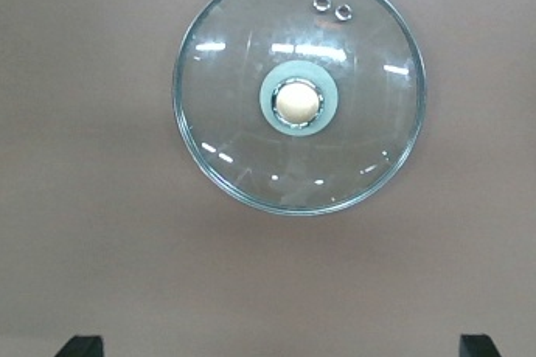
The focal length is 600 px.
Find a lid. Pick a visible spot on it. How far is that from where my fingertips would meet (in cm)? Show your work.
Where the fingertips would meet: pixel (284, 349), depth ≈ 16.4 cm
Lid: pixel (300, 93), depth ≈ 56.1 cm
Forward = object depth - fingertip depth = 56.1 - 16.4 = 39.7 cm
Right of the fingertips ≈ -0.9 cm
Down from the fingertips ≈ -8.8 cm
Distance = √(forward² + right² + down²) = √(39.7² + (-0.9)² + (-8.8)²) = 40.7 cm
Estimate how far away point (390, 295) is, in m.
0.613
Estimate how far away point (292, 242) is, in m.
0.603
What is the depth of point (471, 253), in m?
0.606
